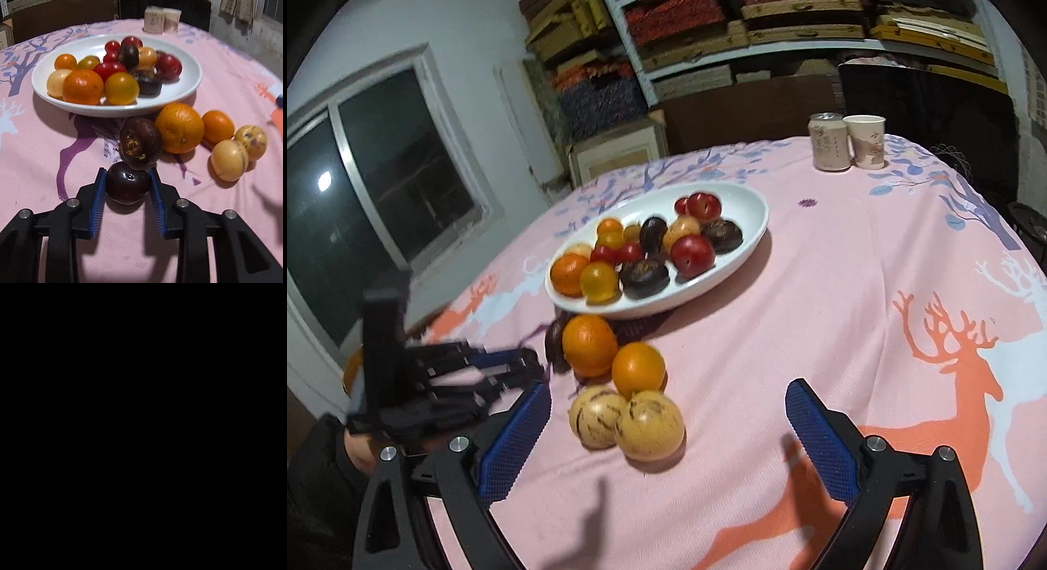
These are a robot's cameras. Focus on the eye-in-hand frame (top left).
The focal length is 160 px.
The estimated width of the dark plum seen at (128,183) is 3.1 cm.
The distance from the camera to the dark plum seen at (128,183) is 10.6 cm.
